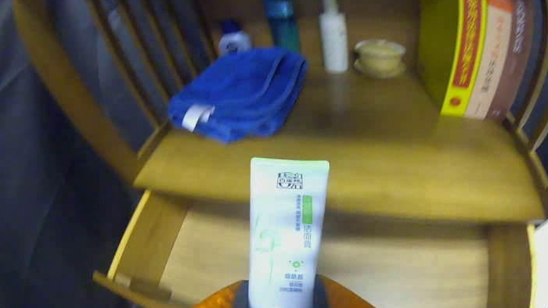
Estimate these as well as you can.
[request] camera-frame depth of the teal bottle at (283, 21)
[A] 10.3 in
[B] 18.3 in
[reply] [B] 18.3 in
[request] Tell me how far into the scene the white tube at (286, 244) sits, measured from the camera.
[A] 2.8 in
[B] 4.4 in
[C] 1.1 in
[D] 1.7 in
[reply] [B] 4.4 in
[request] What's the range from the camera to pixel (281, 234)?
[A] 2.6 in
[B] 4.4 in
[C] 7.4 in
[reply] [B] 4.4 in
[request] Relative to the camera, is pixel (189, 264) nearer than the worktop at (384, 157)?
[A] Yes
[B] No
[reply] [B] No
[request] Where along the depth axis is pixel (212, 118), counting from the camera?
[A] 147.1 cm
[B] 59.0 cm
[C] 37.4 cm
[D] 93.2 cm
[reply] [C] 37.4 cm
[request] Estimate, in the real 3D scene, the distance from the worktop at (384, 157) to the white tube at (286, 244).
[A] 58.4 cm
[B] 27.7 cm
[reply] [B] 27.7 cm
